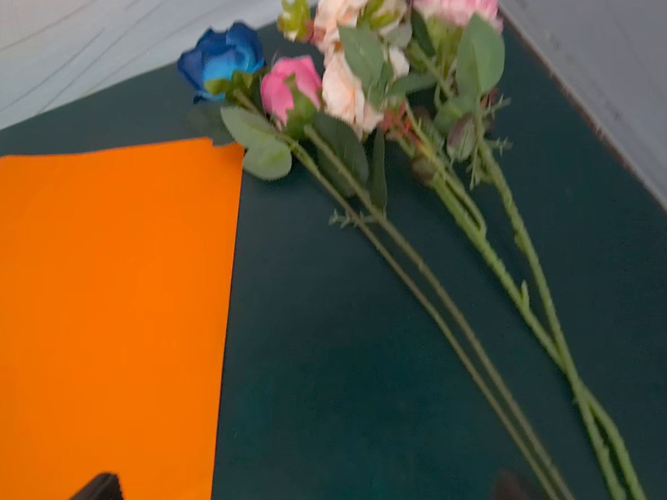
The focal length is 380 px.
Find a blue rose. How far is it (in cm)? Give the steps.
Pixel: (227, 52)
Edge pixels: (190, 85), (255, 31)
Span in pixels = sqrt((255 - 190)^2 + (85 - 31)^2) = 85 px
Actual span: about 7.0 cm
Distance = focal length * actual span / span in pixels = 380 * 7.0 / 85 = 31.3 cm
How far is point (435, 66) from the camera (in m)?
0.294
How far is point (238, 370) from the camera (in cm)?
26.7
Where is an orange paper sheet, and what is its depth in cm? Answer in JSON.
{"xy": [54, 380], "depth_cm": 28.9}
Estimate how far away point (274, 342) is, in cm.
27.0
